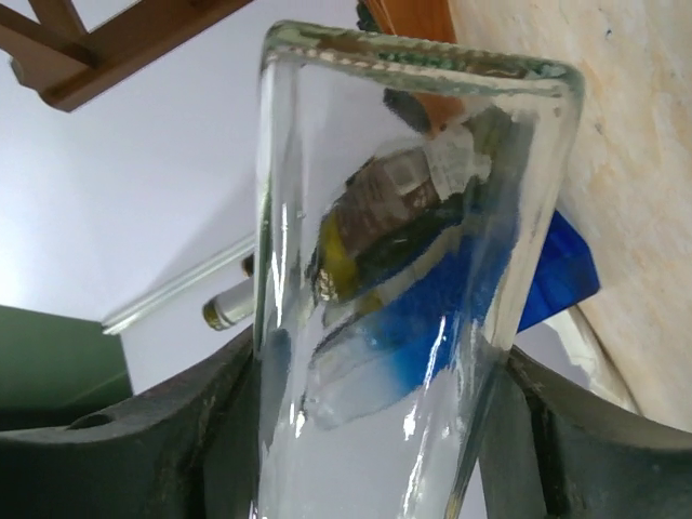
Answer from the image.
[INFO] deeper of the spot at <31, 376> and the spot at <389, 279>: spot at <31, 376>
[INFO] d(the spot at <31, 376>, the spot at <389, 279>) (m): 2.202
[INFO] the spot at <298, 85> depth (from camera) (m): 0.077
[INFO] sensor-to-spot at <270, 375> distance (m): 0.099
